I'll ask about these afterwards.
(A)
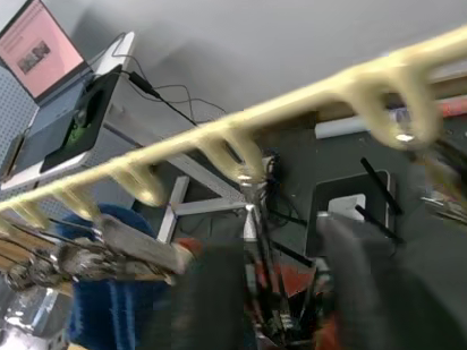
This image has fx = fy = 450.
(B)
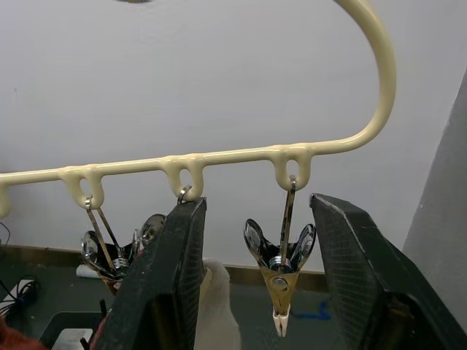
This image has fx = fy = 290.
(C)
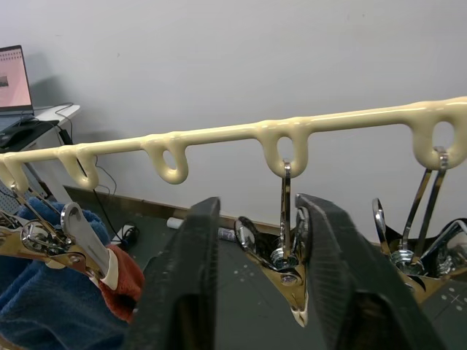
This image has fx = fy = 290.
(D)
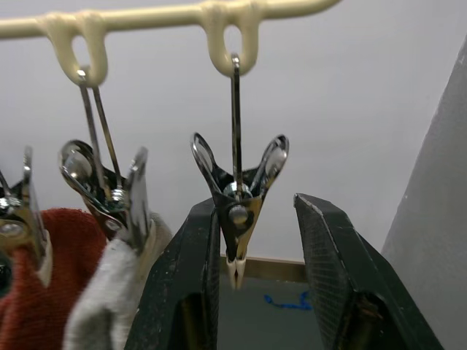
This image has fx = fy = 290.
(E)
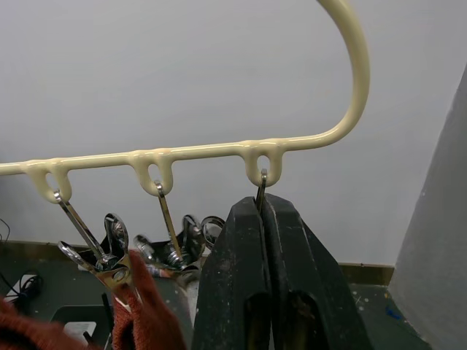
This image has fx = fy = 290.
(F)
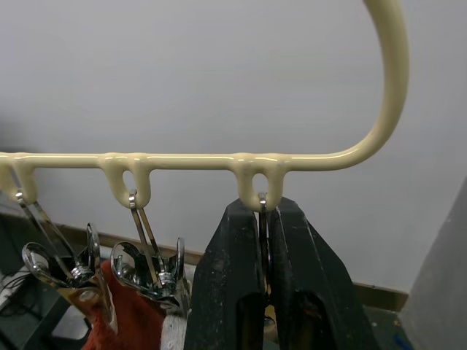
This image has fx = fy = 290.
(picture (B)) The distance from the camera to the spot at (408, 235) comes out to 88 centimetres.
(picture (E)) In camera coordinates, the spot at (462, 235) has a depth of 67 centimetres.
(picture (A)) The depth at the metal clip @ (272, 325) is 11 centimetres.
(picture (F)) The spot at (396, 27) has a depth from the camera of 7 centimetres.
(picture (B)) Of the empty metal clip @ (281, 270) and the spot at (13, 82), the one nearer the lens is the empty metal clip @ (281, 270).
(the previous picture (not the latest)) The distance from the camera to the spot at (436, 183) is 76 centimetres.
